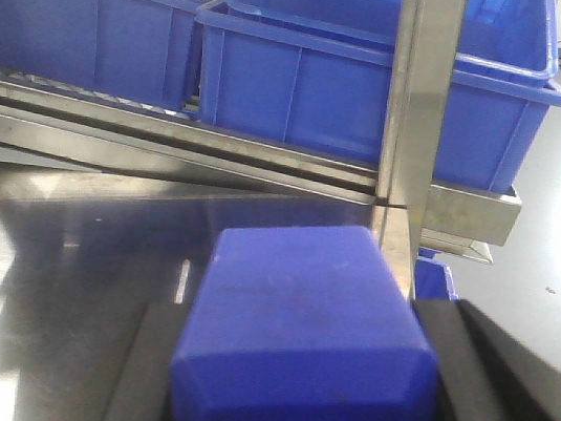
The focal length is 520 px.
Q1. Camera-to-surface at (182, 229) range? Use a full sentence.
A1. In this image, the depth of the surface at (182, 229) is roughly 24.0 inches.

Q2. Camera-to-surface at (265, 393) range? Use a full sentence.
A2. In this image, the depth of the surface at (265, 393) is roughly 3.1 inches.

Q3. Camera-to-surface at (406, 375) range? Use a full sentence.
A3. In this image, the depth of the surface at (406, 375) is roughly 3.1 inches.

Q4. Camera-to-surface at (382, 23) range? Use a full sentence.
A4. In this image, the depth of the surface at (382, 23) is roughly 36.6 inches.

